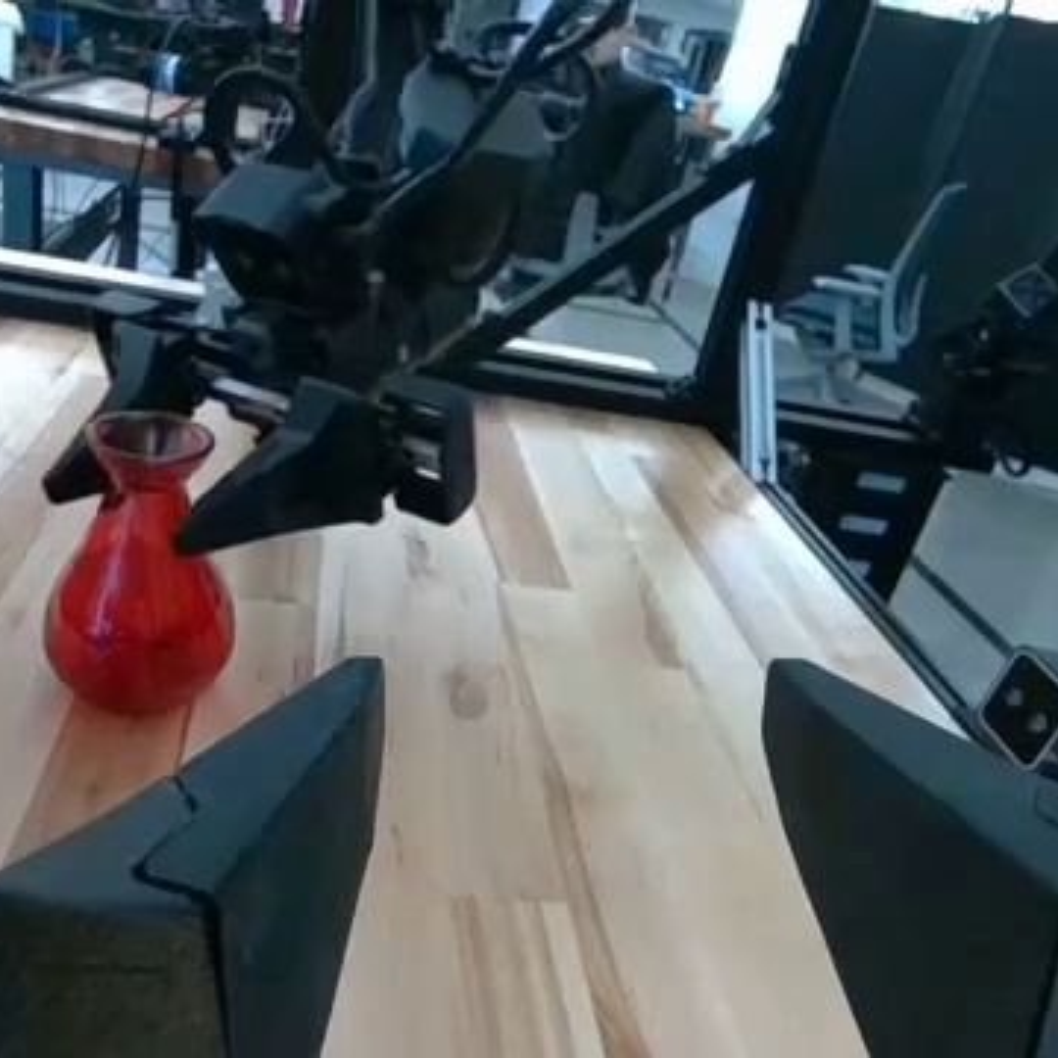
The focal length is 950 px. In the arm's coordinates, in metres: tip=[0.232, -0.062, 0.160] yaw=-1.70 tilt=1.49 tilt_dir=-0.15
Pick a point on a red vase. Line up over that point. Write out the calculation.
Red vase: at (139, 615)
Spot straight below the gripper: below the picture
Gap right in the picture: about -0.117 m
Gap up in the picture: about 0.203 m
Picture right, in the arm's axes = (cos(yaw), sin(yaw)) = (cos(-1.70), sin(-1.70)) = (-0.129, -0.992)
Picture up, in the arm's axes = (-sin(yaw), cos(yaw)) = (0.992, -0.129)
Move = gap right * picture right + gap up * picture up = -0.117 * (-0.129, -0.992) + 0.203 * (0.992, -0.129) = (0.216, 0.090) m
Target = tip + move = (0.232, -0.062) + (0.216, 0.090) = (0.448, 0.028) m
Distance to move = sqrt(0.216^2 + 0.090^2) = 0.234 m
Already lined up (within 0.02 m)? 0.234 >= 0.02, so no
